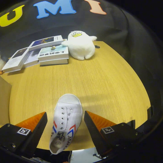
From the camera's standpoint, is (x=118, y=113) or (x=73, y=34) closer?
(x=118, y=113)

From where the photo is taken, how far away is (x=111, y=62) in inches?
15.66

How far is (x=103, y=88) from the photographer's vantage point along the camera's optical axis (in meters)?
0.298

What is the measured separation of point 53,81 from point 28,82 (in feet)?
0.446

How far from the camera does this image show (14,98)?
0.246 meters

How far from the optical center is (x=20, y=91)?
272mm

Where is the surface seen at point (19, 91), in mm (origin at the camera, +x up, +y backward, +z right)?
(-57, -270, -299)

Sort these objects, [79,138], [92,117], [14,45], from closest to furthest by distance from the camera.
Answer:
[92,117], [79,138], [14,45]

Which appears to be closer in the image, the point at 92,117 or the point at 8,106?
the point at 92,117

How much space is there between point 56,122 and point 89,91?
0.179 m

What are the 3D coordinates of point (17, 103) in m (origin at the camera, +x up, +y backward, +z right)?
(-0.117, -0.233, -0.289)

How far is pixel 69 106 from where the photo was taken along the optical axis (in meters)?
0.197

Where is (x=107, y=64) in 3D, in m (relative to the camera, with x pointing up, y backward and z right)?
(0.107, -0.386, 0.145)

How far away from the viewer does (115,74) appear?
34.5cm

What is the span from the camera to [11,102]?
0.754 feet

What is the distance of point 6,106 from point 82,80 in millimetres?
395

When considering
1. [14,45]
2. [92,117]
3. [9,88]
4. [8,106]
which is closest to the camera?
[92,117]

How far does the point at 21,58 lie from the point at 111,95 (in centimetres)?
55.2

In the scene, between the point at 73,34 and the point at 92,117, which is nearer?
the point at 92,117

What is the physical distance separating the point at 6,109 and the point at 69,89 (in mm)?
328

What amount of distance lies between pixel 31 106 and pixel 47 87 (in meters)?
0.123

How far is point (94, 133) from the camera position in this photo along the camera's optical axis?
84 millimetres

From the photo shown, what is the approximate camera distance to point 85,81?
0.316 m
